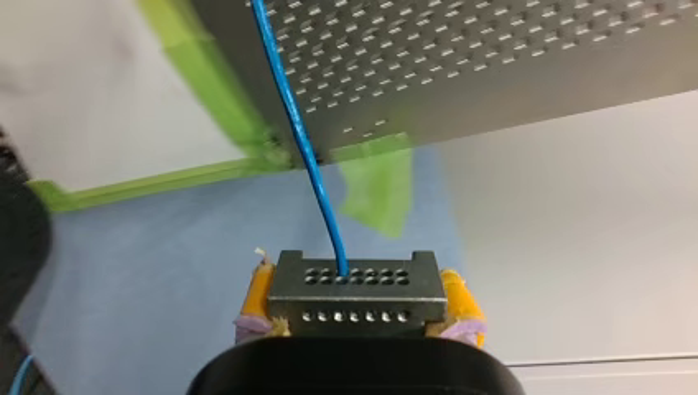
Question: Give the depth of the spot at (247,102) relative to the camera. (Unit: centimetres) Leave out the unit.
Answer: 42.4

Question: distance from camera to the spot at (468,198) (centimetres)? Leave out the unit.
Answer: 58.1

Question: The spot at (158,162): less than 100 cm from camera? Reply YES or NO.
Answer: YES.

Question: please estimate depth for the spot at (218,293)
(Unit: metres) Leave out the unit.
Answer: 0.693

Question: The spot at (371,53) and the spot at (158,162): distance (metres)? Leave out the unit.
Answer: 0.260

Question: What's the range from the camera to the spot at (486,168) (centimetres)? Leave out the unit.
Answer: 54.0

